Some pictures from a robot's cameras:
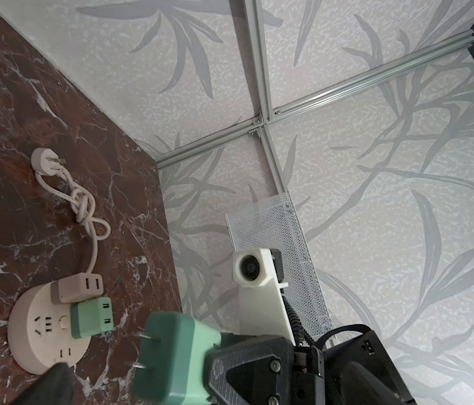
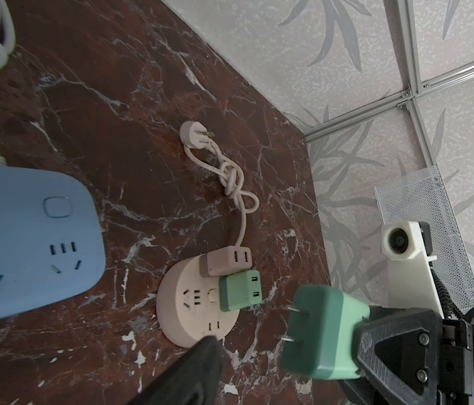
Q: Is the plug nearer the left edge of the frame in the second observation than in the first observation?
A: no
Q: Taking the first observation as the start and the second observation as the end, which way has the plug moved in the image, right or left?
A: right
